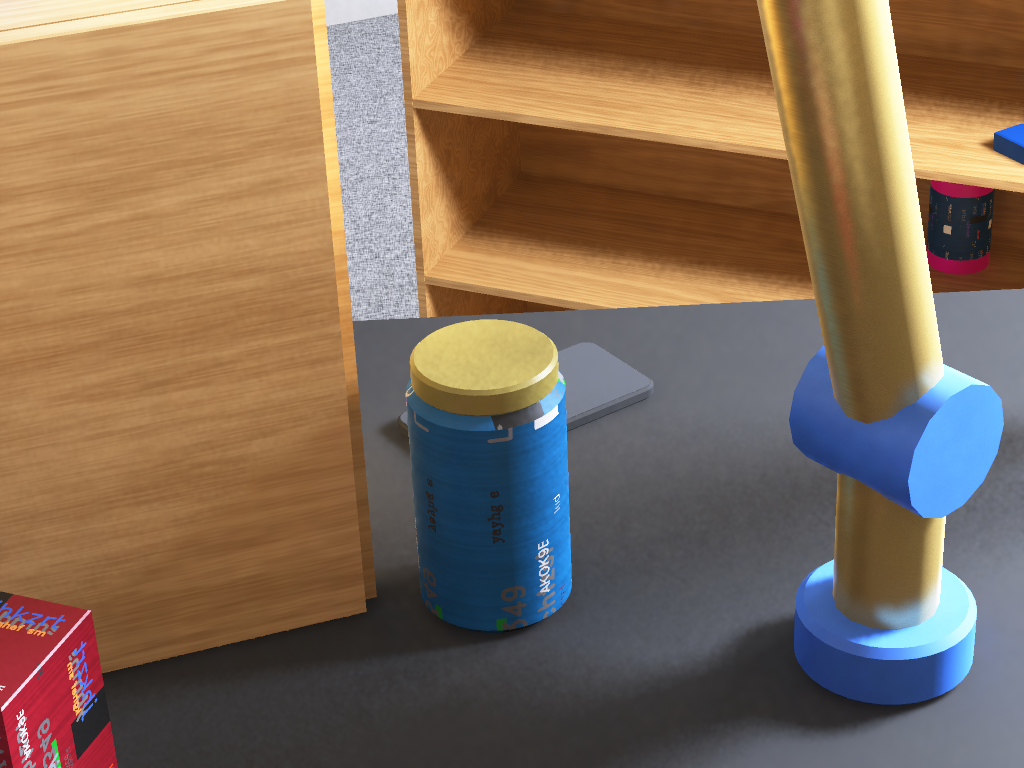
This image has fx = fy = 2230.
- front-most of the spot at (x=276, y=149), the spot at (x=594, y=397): the spot at (x=276, y=149)
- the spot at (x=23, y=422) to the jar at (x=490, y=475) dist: 22.4 centimetres
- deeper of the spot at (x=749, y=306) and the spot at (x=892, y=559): the spot at (x=749, y=306)
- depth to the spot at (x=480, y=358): 109.4 centimetres
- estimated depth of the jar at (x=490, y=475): 108.7 centimetres
